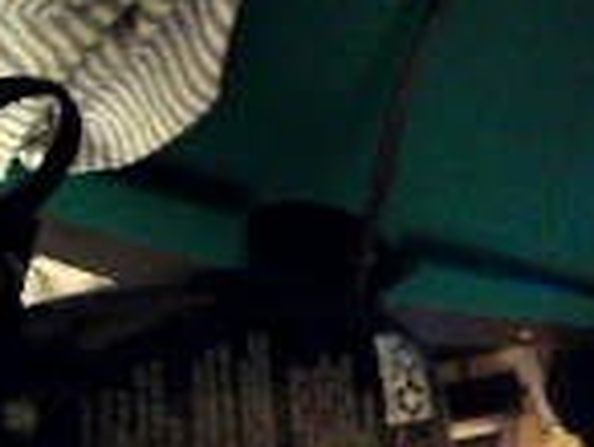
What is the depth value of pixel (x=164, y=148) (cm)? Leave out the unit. 20.6
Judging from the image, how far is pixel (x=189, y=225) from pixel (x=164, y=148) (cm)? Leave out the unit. 5.6
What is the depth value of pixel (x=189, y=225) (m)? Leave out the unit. 0.228
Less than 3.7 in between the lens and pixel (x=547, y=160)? No.
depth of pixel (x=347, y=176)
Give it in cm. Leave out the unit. 20.9
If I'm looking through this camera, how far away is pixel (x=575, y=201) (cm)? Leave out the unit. 20.0
